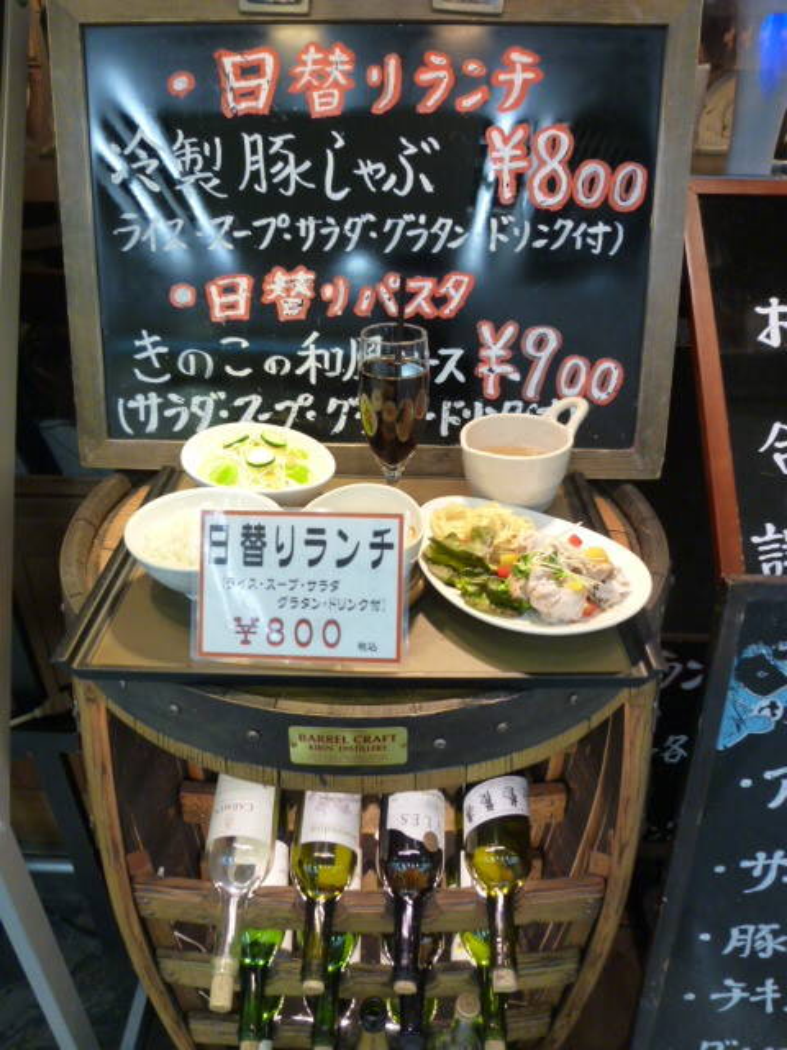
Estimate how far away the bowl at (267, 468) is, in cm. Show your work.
Edges: (184, 444), (332, 479)
True span ≈ 14.9 cm
Apparent span = √((332 − 184)² + (479 − 444)²) = 152 px
Focal length ≈ 760 px
Distance = focal length × true span ÷ apparent span = 760 × 14.9 ÷ 152 = 74.5 cm
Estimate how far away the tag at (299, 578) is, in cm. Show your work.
Edges: (198, 587), (405, 587)
True span ≈ 15.1 cm
Apparent span = 405 − 198 = 207 px
Distance = focal length × true span ÷ apparent span = 760 × 15.1 ÷ 207 = 55.4 cm
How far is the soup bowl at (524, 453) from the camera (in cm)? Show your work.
Edges: (459, 447), (573, 447)
True span ≈ 11.3 cm
Apparent span = 573 − 459 = 114 px
Distance = focal length × true span ÷ apparent span = 760 × 11.3 ÷ 114 = 75.3 cm
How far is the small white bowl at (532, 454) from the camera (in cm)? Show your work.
Edges: (459, 446), (574, 446)
True span ≈ 11.3 cm
Apparent span = 574 − 459 = 115 px
Distance = focal length × true span ÷ apparent span = 760 × 11.3 ÷ 115 = 74.7 cm
